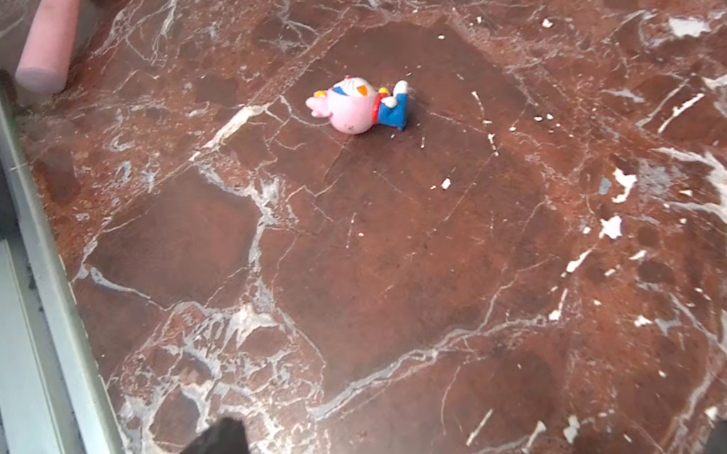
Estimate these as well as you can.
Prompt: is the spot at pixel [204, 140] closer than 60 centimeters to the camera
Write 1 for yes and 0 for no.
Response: 1

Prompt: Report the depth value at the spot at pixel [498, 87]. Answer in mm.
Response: 256

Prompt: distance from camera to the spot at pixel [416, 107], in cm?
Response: 27.0

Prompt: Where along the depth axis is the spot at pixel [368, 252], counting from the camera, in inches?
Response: 9.6

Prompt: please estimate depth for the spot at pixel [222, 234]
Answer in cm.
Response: 28.0

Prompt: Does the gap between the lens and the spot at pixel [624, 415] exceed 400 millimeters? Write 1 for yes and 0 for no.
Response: 0

